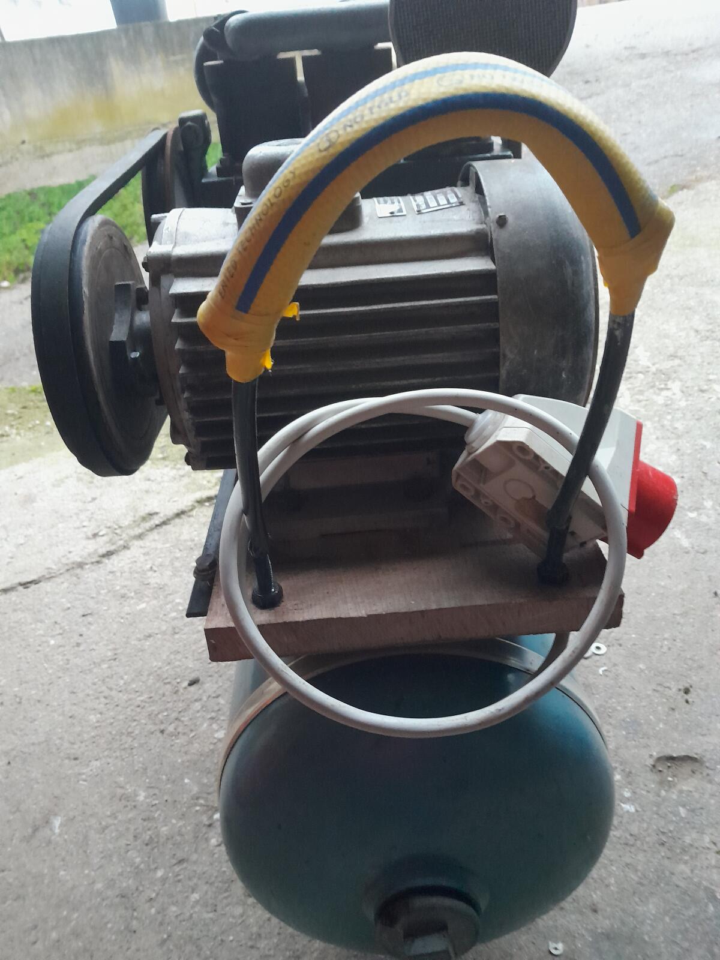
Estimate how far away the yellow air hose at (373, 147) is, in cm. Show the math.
Edge pixels: (199, 308), (673, 227)
True span ~ 22.4 cm
Apparent span = sqrt((673 - 199)**2 + (308 - 227)**2) = 481 px
Focal length ~ 720 px
Depth = focal length * true span / apparent span = 720 * 22.4 / 481 = 33.5 cm
